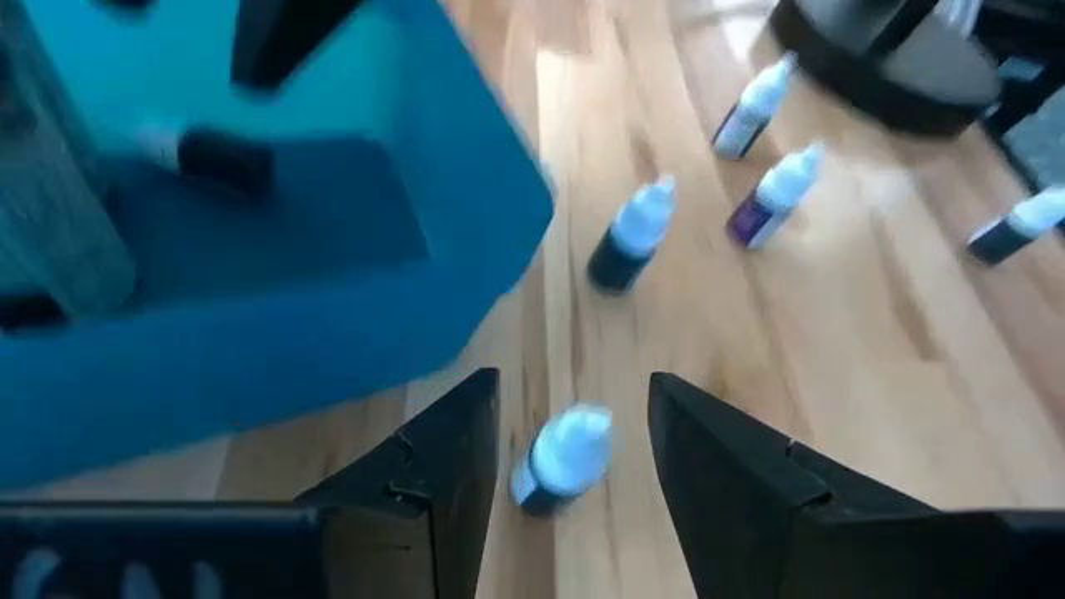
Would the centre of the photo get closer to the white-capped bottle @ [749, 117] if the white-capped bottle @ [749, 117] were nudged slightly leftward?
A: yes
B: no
A
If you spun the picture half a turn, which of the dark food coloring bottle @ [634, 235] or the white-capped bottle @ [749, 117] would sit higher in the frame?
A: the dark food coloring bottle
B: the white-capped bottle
A
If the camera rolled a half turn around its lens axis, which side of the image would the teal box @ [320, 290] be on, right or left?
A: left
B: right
B
